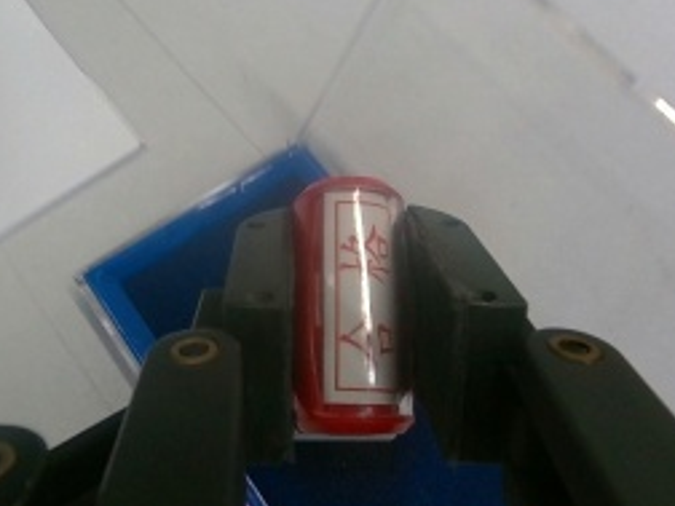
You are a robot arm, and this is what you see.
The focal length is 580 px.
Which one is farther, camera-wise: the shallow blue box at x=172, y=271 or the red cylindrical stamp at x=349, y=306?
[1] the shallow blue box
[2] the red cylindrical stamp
1
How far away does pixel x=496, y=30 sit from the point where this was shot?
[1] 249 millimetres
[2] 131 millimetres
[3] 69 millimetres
1
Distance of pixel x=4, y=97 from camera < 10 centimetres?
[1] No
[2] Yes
1
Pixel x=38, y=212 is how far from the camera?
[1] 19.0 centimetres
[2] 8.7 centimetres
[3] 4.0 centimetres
1
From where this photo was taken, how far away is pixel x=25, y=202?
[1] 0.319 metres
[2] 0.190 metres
2
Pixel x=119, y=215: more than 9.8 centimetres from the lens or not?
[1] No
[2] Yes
2
